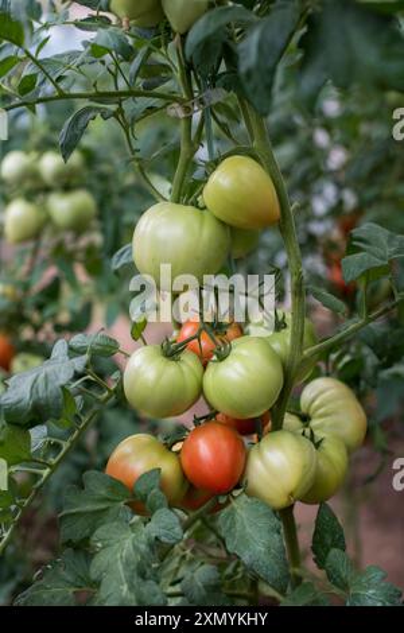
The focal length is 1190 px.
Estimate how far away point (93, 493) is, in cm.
104.9
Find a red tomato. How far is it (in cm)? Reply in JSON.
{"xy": [213, 457], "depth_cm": 102.4}
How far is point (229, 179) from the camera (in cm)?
100.9
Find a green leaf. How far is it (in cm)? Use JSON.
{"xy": [256, 539], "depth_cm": 99.9}
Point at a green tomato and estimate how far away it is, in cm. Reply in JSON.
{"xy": [179, 243], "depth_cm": 101.4}
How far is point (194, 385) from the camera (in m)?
1.050
